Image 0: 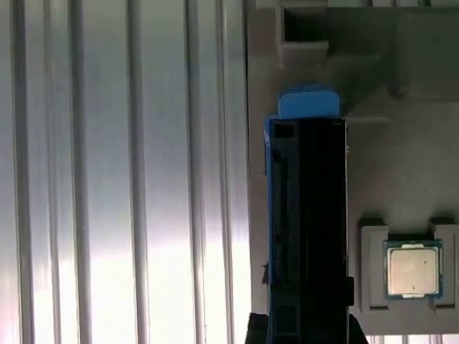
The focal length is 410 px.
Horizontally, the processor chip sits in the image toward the right.
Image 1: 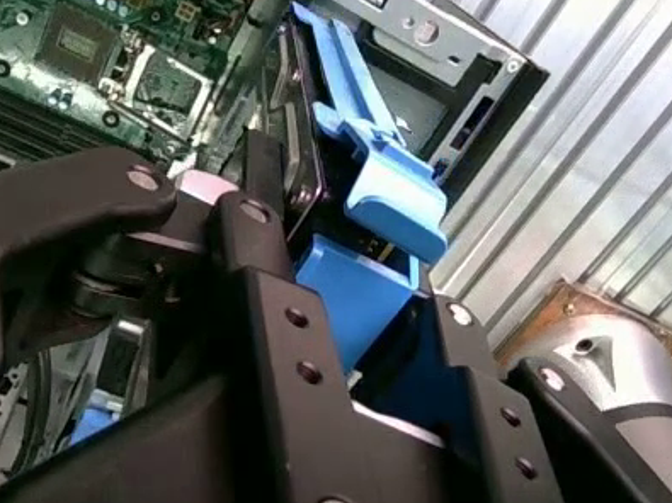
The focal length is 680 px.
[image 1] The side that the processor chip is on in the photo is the left.
